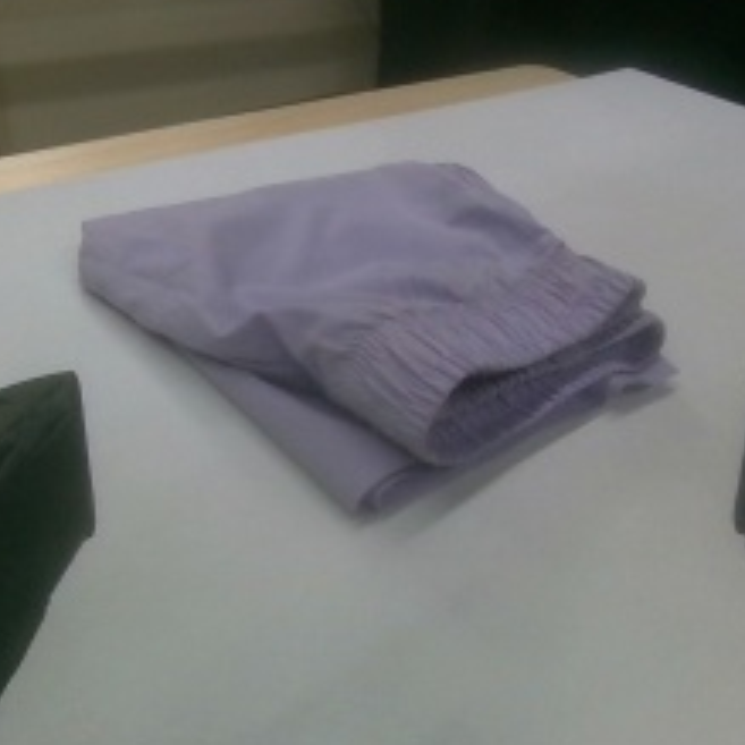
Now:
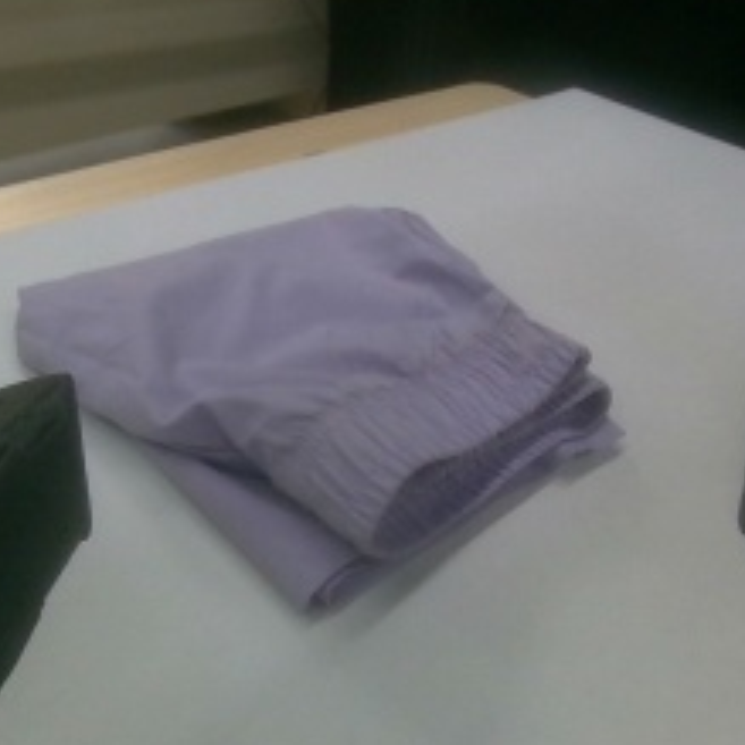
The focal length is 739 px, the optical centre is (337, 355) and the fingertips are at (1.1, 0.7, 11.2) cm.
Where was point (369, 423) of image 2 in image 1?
[424, 334]
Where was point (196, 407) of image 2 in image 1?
[255, 317]
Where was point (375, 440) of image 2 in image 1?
[431, 347]
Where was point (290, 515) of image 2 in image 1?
[343, 424]
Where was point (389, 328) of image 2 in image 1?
[442, 263]
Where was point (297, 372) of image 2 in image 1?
[352, 294]
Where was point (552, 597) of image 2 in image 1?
[602, 517]
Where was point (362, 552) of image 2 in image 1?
[415, 457]
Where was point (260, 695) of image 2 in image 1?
[309, 587]
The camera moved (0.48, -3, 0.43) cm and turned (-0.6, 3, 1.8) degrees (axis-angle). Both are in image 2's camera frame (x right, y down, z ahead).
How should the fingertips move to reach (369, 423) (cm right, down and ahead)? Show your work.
Same point in image 1: (424, 334)
Lens distortion: small
Without the rotation = (424, 334) rotated by (0.6, -3, -1.8) degrees = (384, 324)
Parallax in y = 324 − 423 = -99 px
Pixels from centre = 324 − 355 = -31 px
Depth = (focal length × move down − pixels from centre × move ahead) ÷ parallax = (739 × (-3) − (-31) × 0.43) ÷ (-99) = (-2217 − (-13.33)) ÷ (-99) = -2203.67 ÷ (-99) = 22.3 cm
Right of the camera = (x − centre x) × depth ÷ focal length = (369 − 337) × 22.3 ÷ 739 = 1.0 cm
Down from the camera = (y − centre y) × depth ÷ focal length = (423 − 355) × 22.3 ÷ 739 = 2.1 cm
From the fingertips = (right, down, depth) − fingertips = (1.0, 2.1, 22.3) − (1.1, 0.7, 11.2) = (-0.1, 1.4, 11.1) cm
If I closed now, would that point be between the fingertips? no
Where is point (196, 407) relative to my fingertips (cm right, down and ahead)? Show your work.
Same point in image 1: (255, 317)
Lens distortion: small
Without the rotation = (255, 317) rotated by (0.6, -3, -1.8) degrees = (214, 312)
Parallax in y = 312 − 407 = -95 px
Pixels from centre = 312 − 355 = -43 px
Depth = (focal length × move down − pixels from centre × move ahead) ÷ parallax = (739 × (-3) − (-43) × 0.43) ÷ (-95) = (-2217 − (-18.49)) ÷ (-95) = -2198.51 ÷ (-95) = 23.1 cm
Right of the camera = (x − centre x) × depth ÷ focal length = (196 − 337) × 23.1 ÷ 739 = -4.4 cm
Down from the camera = (y − centre y) × depth ÷ focal length = (407 − 355) × 23.1 ÷ 739 = 1.6 cm
From the fingertips = (right, down, depth) − fingertips = (-4.4, 1.6, 23.1) − (1.1, 0.7, 11.2) = (-5.5, 0.9, 11.9) cm
If I closed now, would that point be between the fingertips? no
